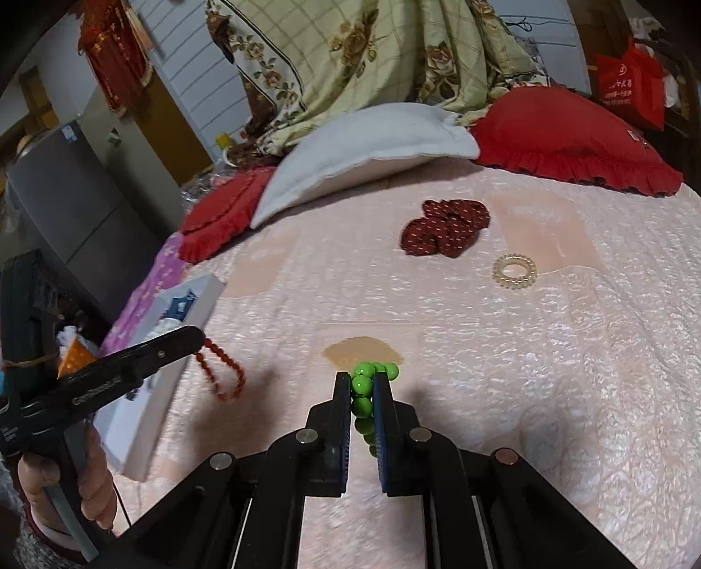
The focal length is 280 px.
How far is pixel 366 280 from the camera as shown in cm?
29.4

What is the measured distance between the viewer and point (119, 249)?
1115mm

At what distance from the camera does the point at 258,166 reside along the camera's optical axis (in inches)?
34.09

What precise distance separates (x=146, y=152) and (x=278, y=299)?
5.415 feet

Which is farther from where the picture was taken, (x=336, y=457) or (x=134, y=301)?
(x=134, y=301)

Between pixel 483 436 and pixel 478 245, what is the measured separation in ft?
0.62

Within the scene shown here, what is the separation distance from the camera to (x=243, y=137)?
1093 mm

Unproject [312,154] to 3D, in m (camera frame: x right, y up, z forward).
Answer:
(-0.067, 0.231, 0.452)

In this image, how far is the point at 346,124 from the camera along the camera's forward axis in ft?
1.46

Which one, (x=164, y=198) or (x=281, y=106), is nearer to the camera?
(x=281, y=106)

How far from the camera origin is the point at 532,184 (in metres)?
0.30

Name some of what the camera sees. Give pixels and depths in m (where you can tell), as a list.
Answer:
- clear coiled hair tie (515, 270)
- bright green bead bracelet (363, 388)
- dark red dotted scrunchie (445, 231): 0.257 m

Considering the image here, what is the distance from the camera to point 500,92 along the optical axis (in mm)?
660

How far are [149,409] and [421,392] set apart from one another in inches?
12.67

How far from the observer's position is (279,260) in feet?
1.33

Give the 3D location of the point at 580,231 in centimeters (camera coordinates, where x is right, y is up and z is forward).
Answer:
(24.2, 6.4, 21.6)

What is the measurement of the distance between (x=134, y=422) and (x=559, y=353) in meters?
0.52

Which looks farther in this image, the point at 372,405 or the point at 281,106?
the point at 281,106
